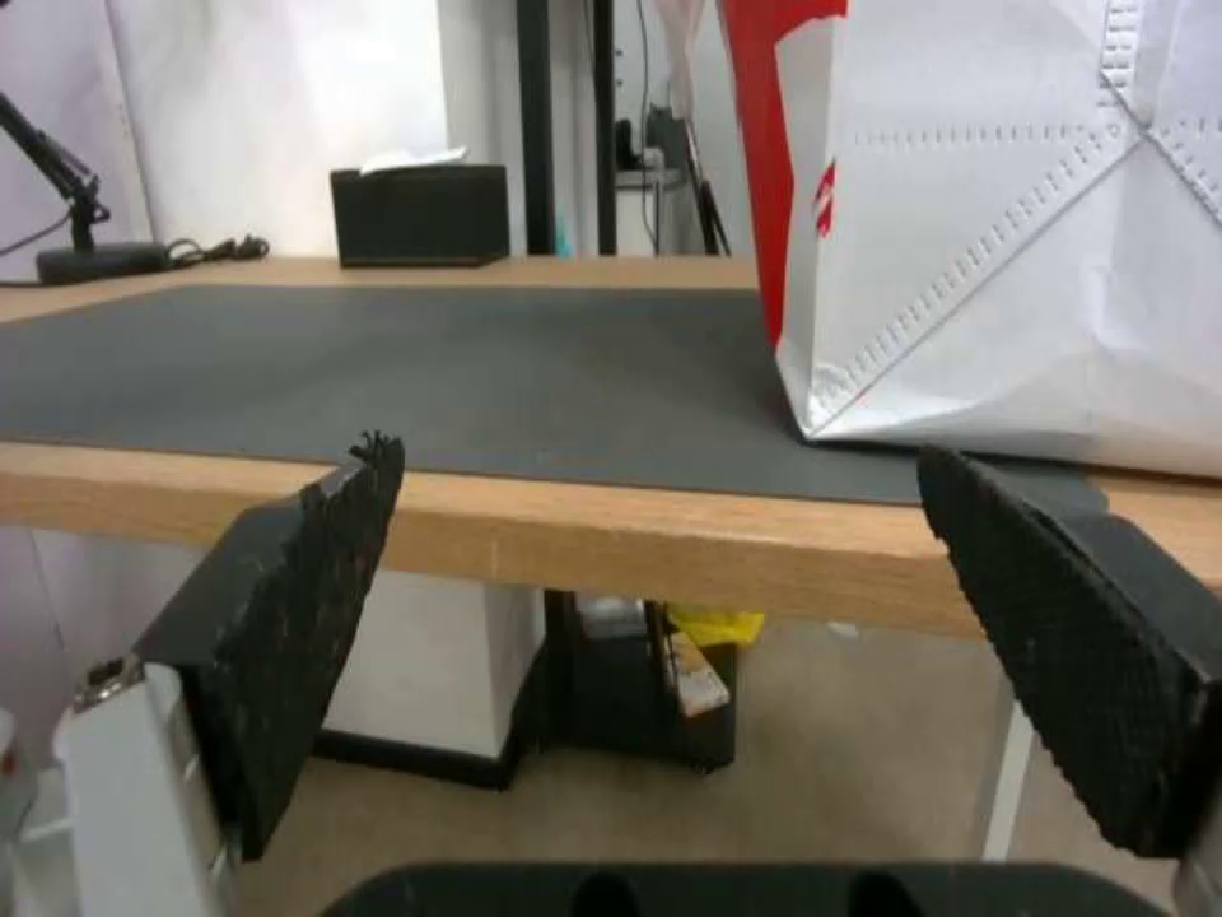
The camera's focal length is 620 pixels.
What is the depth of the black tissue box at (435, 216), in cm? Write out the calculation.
Physical span ≈ 22.1 cm
Endpoints: (335, 221), (507, 213)
Span in pixels = √((507 − 335)² + (221 − 213)²) = 172 px
Distance from the camera = focal length × physical span ÷ span in pixels = 620 × 22.1 ÷ 172 = 79.7 cm
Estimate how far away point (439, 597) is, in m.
1.137
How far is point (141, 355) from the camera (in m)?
0.445
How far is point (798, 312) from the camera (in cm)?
25.5
